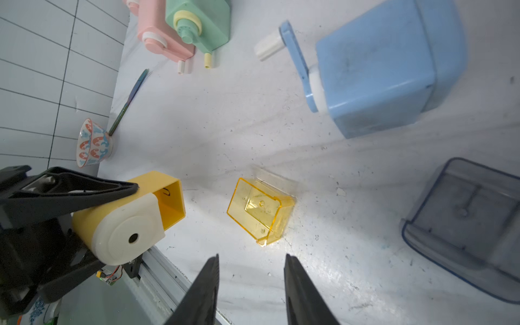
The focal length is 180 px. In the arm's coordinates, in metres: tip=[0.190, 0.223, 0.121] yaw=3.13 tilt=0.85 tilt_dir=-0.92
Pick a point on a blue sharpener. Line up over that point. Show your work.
Blue sharpener: at (387, 64)
Where the gripper would land: (313, 233)
Error right in the picture: about 0.066 m
Error up in the picture: about 0.098 m
Picture right, in the arm's axes = (cos(yaw), sin(yaw)) = (cos(3.13), sin(3.13)) = (-1.000, 0.012)
Picture up, in the arm's axes = (-sin(yaw), cos(yaw)) = (-0.012, -1.000)
Move = error right * picture right + error up * picture up = 0.066 * (-1.000, 0.012) + 0.098 * (-0.012, -1.000) = (-0.067, -0.097) m
Target = tip + move = (0.190, 0.223) + (-0.067, -0.097) = (0.123, 0.126) m
Distance to move = sqrt((-0.067)^2 + (-0.097)^2) = 0.118 m
Lined up before moving (within 0.02 m)? 0.118 >= 0.02, so no
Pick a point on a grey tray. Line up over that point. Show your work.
Grey tray: at (463, 225)
Where the gripper would land: (313, 233)
Error right in the picture: about 0.104 m
Error up in the picture: about 0.017 m
Picture right, in the arm's axes = (cos(yaw), sin(yaw)) = (cos(3.13), sin(3.13)) = (-1.000, 0.012)
Picture up, in the arm's axes = (-sin(yaw), cos(yaw)) = (-0.012, -1.000)
Move = error right * picture right + error up * picture up = 0.104 * (-1.000, 0.012) + 0.017 * (-0.012, -1.000) = (-0.104, -0.016) m
Target = tip + move = (0.190, 0.223) + (-0.104, -0.016) = (0.086, 0.207) m
Distance to move = sqrt((-0.104)^2 + (-0.016)^2) = 0.105 m
Lined up before moving (within 0.02 m)? 0.105 >= 0.02, so no
